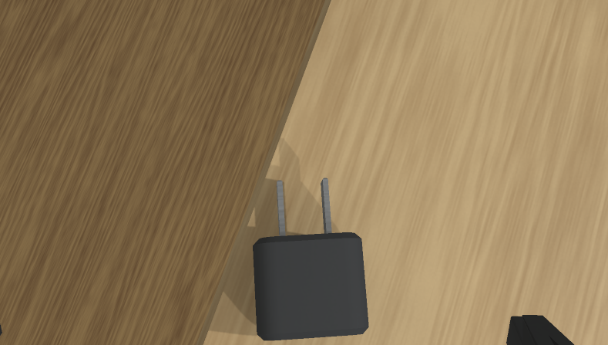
Give me the range from the camera to the spot at pixel column 31, row 12. I need it in mm. 879 mm
The spot at pixel column 369, row 122 — depth (mm)? 204 mm
Is the spot at pixel column 88, row 168 nearer to the camera than the charger @ column 309, row 281, or the other way round? The charger @ column 309, row 281
How much farther away does the spot at pixel column 191, row 89 sit than the spot at pixel column 566, row 109 (mm)? 663 mm
Compute the depth of the spot at pixel column 398, row 87 in camera coordinates. I need it in mm. 207 mm
Please report the distance between the lens and the spot at pixel column 278, row 69. I need it in mm. 886 mm
Say how far the charger @ column 309, row 281 is from the spot at pixel column 191, row 89. I need it in mm. 733 mm
